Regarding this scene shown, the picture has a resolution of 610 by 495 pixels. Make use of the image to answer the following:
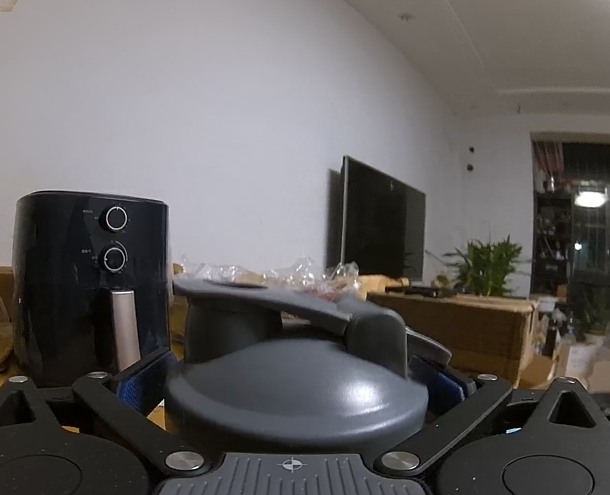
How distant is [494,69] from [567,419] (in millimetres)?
2812

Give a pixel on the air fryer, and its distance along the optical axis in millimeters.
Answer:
(89, 282), 427 millimeters

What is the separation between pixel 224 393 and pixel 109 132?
97.2 centimetres

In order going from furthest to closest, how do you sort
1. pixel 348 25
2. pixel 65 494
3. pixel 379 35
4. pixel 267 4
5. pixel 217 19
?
pixel 379 35, pixel 348 25, pixel 267 4, pixel 217 19, pixel 65 494

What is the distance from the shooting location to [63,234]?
16.11 inches

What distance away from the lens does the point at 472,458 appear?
0.188ft

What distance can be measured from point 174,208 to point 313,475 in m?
1.050

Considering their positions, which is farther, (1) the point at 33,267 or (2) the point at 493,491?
(1) the point at 33,267

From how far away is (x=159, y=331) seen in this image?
538 mm

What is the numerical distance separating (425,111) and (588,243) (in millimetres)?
1907

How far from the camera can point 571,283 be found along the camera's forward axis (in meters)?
2.622

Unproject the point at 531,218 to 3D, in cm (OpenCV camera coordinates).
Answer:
(194.8, -27.8, 270.1)

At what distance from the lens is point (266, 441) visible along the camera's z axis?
7.6 centimetres

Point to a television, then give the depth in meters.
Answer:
(381, 228), 1.816 meters

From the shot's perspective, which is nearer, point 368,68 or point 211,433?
point 211,433

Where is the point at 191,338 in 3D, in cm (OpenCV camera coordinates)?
(-3.3, 2.7, 10.2)

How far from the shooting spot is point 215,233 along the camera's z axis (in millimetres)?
1149

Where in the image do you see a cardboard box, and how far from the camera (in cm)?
[457, 326], 42.4 cm

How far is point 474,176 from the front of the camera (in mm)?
2983

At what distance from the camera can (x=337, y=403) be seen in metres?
0.086
